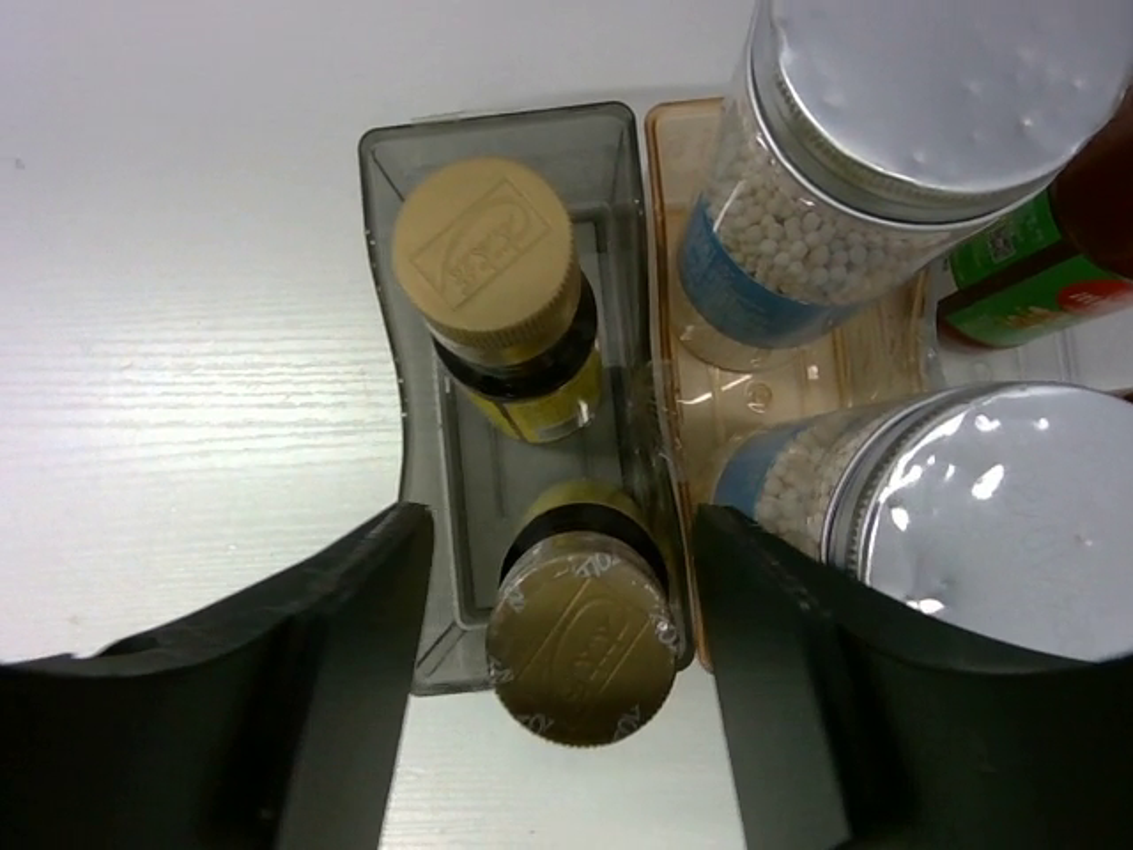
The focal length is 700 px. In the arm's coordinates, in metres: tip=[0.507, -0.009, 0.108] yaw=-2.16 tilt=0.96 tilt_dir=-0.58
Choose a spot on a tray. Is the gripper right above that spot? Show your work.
Tray: pixel (478, 477)
Where the gripper would land: (560, 519)
Offset right in the picture ≈ -0.032 m
Offset up in the picture ≈ 0.012 m
Picture right, in the arm's axes = (cos(yaw), sin(yaw)) = (cos(-2.16), sin(-2.16)) = (-0.556, -0.831)
Picture up, in the arm's axes = (-sin(yaw), cos(yaw)) = (0.831, -0.556)
Move = offset right × picture right + offset up × picture up = -0.032 × (-0.556, -0.831) + 0.012 × (0.831, -0.556) = (0.028, 0.020) m
New position = tip + move = (0.507, -0.009) + (0.028, 0.020) = (0.535, 0.011) m
Length of the move = √(0.028² + 0.020²) = 0.034 m
Lined up (within 0.02 m)? 0.034 ≥ 0.02, so no
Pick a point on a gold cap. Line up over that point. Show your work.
Gold cap: pixel (485, 264)
Where the gripper would land: (560, 519)
Offset right in the picture ≈ -0.009 m
Offset up in the picture ≈ 0.039 m
Picture right, in the arm's axes = (cos(yaw), sin(yaw)) = (cos(-2.16), sin(-2.16)) = (-0.556, -0.831)
Picture up, in the arm's axes = (-sin(yaw), cos(yaw)) = (0.831, -0.556)
Move = offset right × picture right + offset up × picture up = -0.009 × (-0.556, -0.831) + 0.039 × (0.831, -0.556) = (0.037, -0.014) m
New position = tip + move = (0.507, -0.009) + (0.037, -0.014) = (0.544, -0.023) m
Length of the move = √(0.037² + (-0.014)²) = 0.040 m
Lined up already (within 0.02 m)? 0.040 ≥ 0.02, so no
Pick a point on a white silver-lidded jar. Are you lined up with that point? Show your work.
White silver-lidded jar: pixel (978, 500)
Where the gripper would land: (560, 519)
Offset right in the picture ≈ 0.062 m
Offset up in the picture ≈ 0.004 m
Picture right, in the arm's axes = (cos(yaw), sin(yaw)) = (cos(-2.16), sin(-2.16)) = (-0.556, -0.831)
Picture up, in the arm's axes = (-sin(yaw), cos(yaw)) = (0.831, -0.556)
Move = offset right × picture right + offset up × picture up = 0.062 × (-0.556, -0.831) + 0.004 × (0.831, -0.556) = (-0.031, -0.054) m
New position = tip + move = (0.507, -0.009) + (-0.031, -0.054) = (0.476, -0.063) m
Length of the move = √((-0.031)² + (-0.054)²) = 0.062 m
Lined up (within 0.02 m)? 0.062 ≥ 0.02, so no
